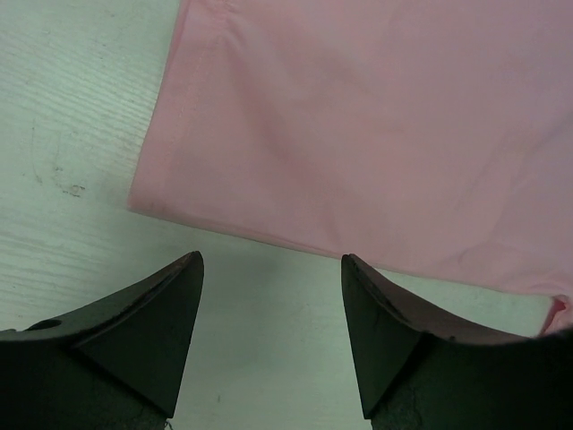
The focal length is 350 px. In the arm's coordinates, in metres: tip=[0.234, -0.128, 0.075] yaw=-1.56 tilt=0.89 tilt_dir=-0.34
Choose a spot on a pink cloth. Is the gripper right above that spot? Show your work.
Pink cloth: at (395, 133)
Where the gripper would land: (237, 241)
Error right in the picture ~ 0.108 m
Error up in the picture ~ 0.069 m
Picture right, in the arm's axes = (cos(yaw), sin(yaw)) = (cos(-1.56), sin(-1.56)) = (0.011, -1.000)
Picture up, in the arm's axes = (-sin(yaw), cos(yaw)) = (1.000, 0.011)
Move = error right * picture right + error up * picture up = 0.108 * (0.011, -1.000) + 0.069 * (1.000, 0.011) = (0.070, -0.107) m
Target = tip + move = (0.234, -0.128) + (0.070, -0.107) = (0.304, -0.235) m
Distance to move = sqrt(0.070**2 + (-0.107)**2) = 0.128 m
Lined up (within 0.02 m)? 0.128 >= 0.02, so no
